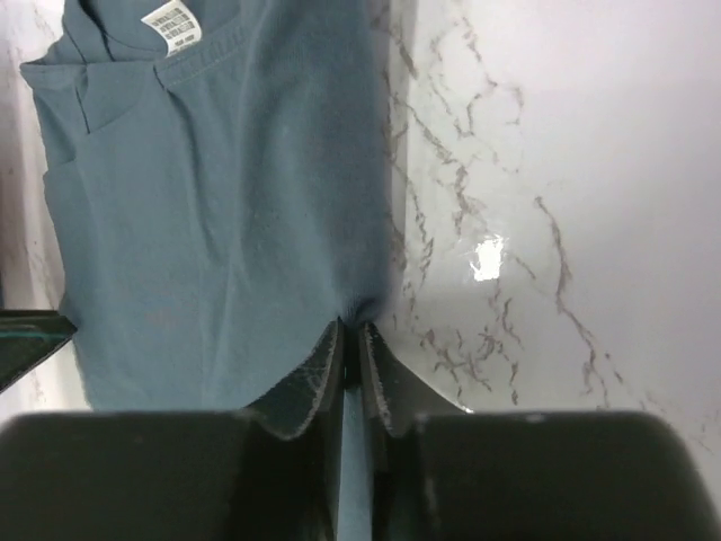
Operator: What's the distance from my viewpoint to the spot at (140, 67) in mm? Number only.
Robot: 199
Operator: What's the distance from my viewpoint to the spot at (147, 61) in mm? Number only.
Robot: 199
Operator: What's the distance from my viewpoint to the spot at (257, 335) in mm? Number only.
Robot: 181
Operator: What's the distance from my viewpoint to the spot at (426, 336) in mm? Number only.
Robot: 140
Operator: What's the distance from my viewpoint to the spot at (684, 333) in mm? Number only.
Robot: 99
Operator: What's the distance from my viewpoint to the spot at (608, 43) in mm? Number only.
Robot: 98
Operator: Estimate the distance between the camera and the spot at (522, 322). (Unit: mm) Number only.
Robot: 121
Operator: Between the spot at (140, 67) and the spot at (608, 43), what's the distance in mm? Number only.
Robot: 191
